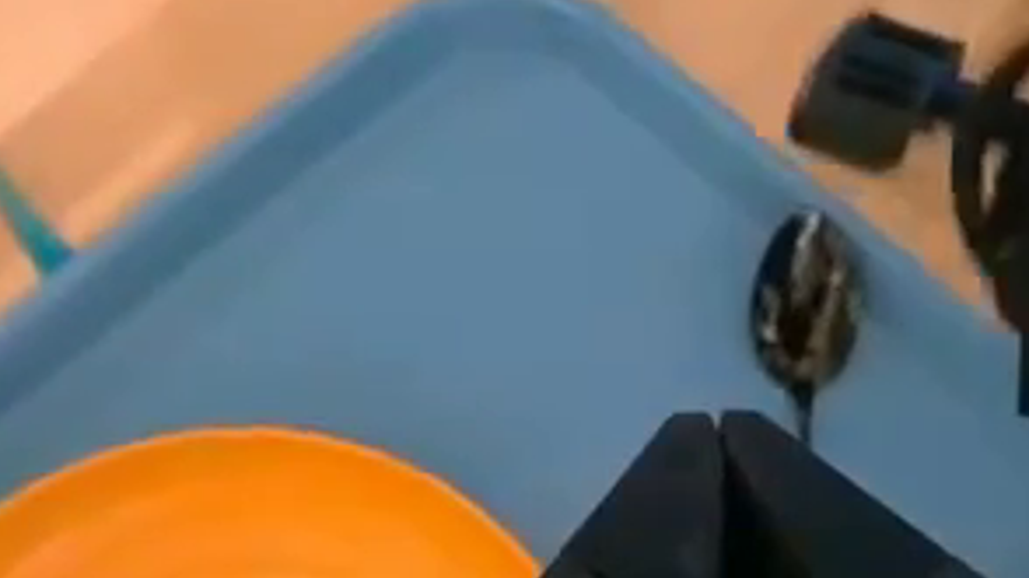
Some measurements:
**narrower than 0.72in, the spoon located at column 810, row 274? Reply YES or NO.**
NO

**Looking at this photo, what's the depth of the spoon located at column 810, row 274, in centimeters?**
43.0cm

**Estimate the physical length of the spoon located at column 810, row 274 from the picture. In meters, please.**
0.074m

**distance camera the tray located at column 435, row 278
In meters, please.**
0.442m

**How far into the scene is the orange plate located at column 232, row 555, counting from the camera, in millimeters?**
381mm

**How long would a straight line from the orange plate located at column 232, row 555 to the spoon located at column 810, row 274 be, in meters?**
0.230m

